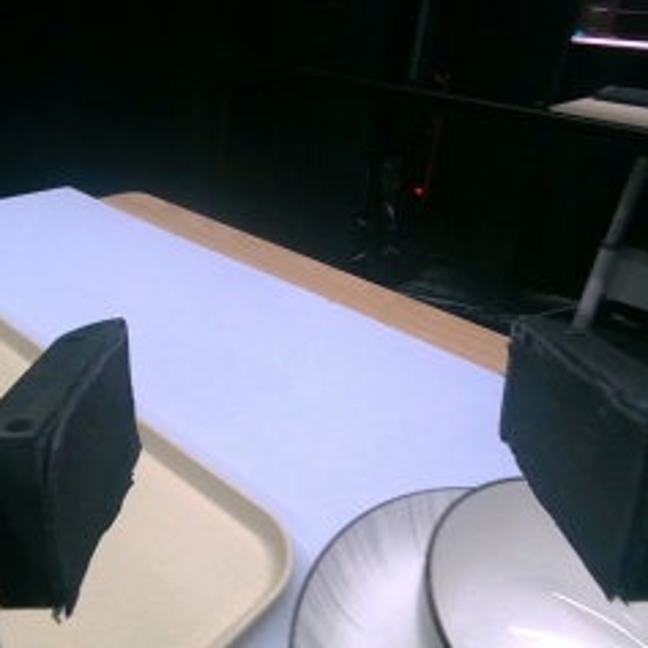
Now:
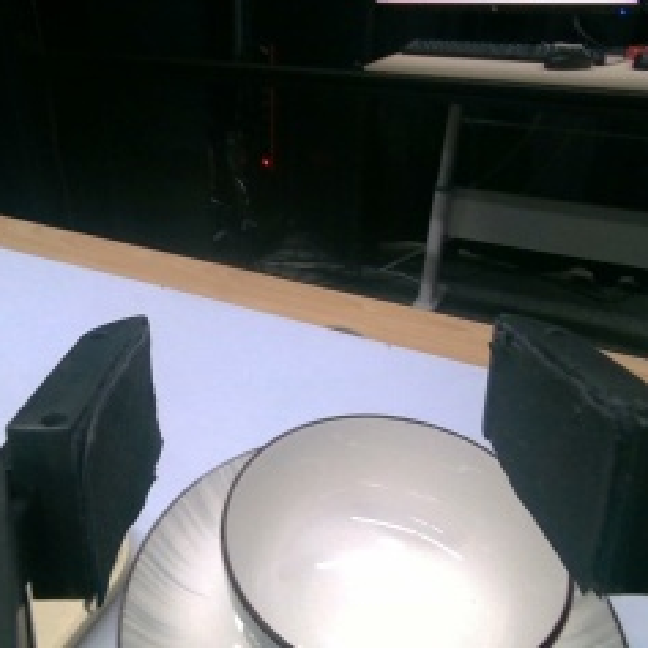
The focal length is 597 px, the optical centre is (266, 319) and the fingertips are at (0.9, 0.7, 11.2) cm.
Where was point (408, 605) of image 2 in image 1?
out of view
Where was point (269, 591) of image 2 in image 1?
[460, 638]
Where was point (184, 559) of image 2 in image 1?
[350, 587]
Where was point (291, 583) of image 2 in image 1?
[482, 636]
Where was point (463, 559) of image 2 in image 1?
out of view
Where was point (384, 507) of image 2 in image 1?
[574, 587]
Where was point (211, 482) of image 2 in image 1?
[385, 513]
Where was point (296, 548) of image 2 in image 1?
[489, 606]
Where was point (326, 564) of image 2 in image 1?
[521, 630]
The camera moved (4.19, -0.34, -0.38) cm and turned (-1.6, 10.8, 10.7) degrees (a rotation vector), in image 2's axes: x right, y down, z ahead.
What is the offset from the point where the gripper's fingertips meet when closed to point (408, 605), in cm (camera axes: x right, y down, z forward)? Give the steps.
In image 1: out of view, so can't triangulate
Depth by eye: about 23.7 cm
Right of the camera: about 5.7 cm
Down from the camera: about 11.5 cm
Offset = (right, down, depth) - fingertips = (5.7, 11.5, 23.7) - (0.9, 0.7, 11.2) = (4.8, 10.8, 12.5) cm
Between the fingers? no
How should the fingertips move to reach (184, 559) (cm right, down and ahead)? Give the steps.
In image 1: (350, 587)
Lens distortion: small
With the camera's turn undone = (350, 587) rotated by (1.6, -10.8, -10.7) degrees = (283, 554)
Disparity in x = 283 - 184 = 99 px
Pixels from centre = 283 - 266 = 17 px
Depth = (focal length * move right - pixels from centre * move ahead) / disparity = (597 * 4.19 - 17 * (-0.38)) / 99 = (2501.43 - (-6.46)) / 99 = 2507.89 / 99 = 25.3 cm
Right of the camera = (x - centre x) * depth / focal length = (184 - 266) * 25.3 / 597 = -3.5 cm
Down from the camera = (y - centre y) * depth / focal length = (559 - 319) * 25.3 / 597 = 10.2 cm
Offset = (right, down, depth) - fingertips = (-3.5, 10.2, 25.3) - (0.9, 0.7, 11.2) = (-4.4, 9.5, 14.1) cm
Between the fingers? no
